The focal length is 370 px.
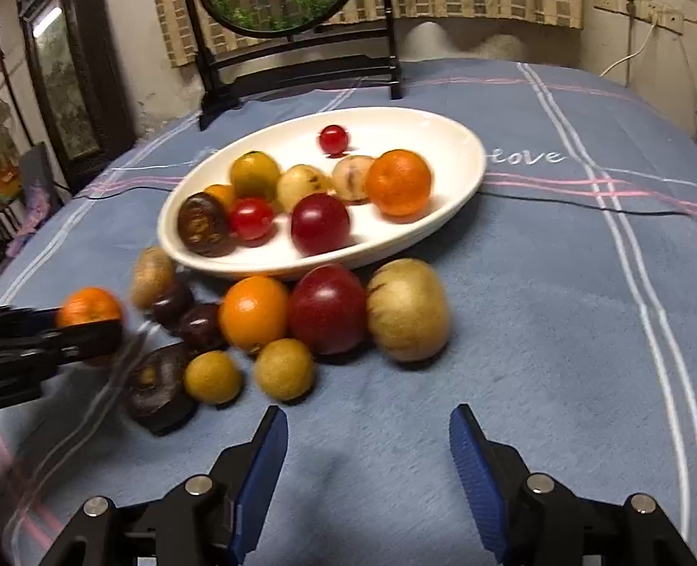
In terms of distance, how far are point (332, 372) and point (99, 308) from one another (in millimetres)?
137

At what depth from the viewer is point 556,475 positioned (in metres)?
0.111

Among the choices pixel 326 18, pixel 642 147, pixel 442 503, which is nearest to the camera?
pixel 442 503

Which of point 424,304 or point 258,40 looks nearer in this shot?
point 424,304

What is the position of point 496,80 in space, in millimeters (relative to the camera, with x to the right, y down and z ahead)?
(224, -324, 481)

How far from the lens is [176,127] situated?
601 millimetres

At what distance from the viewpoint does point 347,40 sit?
51.5 cm

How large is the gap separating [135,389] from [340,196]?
0.186m

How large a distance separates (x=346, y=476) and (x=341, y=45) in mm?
1300

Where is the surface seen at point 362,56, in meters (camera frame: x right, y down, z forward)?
(0.018, -0.384, 0.536)

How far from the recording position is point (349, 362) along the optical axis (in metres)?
0.173

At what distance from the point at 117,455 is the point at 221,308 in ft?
0.331

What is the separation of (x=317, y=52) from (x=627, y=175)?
117.9 cm

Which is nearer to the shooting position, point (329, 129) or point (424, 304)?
point (424, 304)

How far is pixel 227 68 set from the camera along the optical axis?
4.009 feet

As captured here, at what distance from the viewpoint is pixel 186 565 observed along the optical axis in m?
0.047

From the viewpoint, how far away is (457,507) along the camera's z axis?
0.113 m

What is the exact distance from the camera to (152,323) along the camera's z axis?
22.4cm

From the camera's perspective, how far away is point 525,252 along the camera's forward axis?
0.675 feet

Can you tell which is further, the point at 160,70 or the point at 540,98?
the point at 160,70

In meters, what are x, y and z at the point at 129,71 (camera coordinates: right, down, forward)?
(-1.027, -1.015, 1.283)

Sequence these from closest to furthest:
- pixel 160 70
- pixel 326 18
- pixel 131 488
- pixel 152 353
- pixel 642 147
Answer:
pixel 131 488 < pixel 152 353 < pixel 642 147 < pixel 326 18 < pixel 160 70

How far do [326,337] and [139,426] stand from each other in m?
0.117
